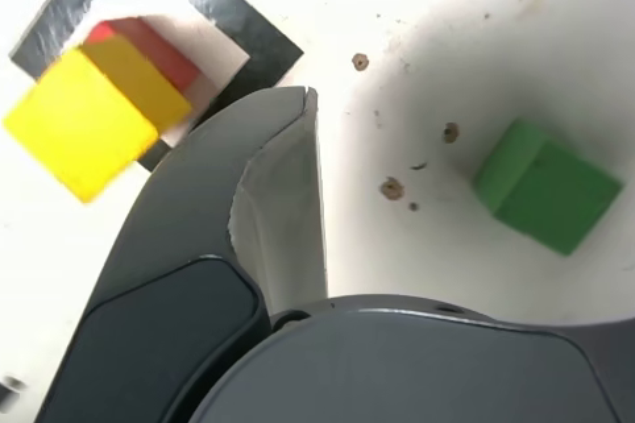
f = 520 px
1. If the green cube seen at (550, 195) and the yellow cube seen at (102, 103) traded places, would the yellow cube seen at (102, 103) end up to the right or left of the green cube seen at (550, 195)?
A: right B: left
A: right
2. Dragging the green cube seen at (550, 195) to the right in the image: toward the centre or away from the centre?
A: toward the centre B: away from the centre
B: away from the centre
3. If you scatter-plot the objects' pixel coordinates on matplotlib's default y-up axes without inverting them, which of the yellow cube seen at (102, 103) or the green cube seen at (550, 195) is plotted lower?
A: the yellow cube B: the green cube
A: the yellow cube
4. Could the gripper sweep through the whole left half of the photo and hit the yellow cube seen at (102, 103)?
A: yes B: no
A: yes
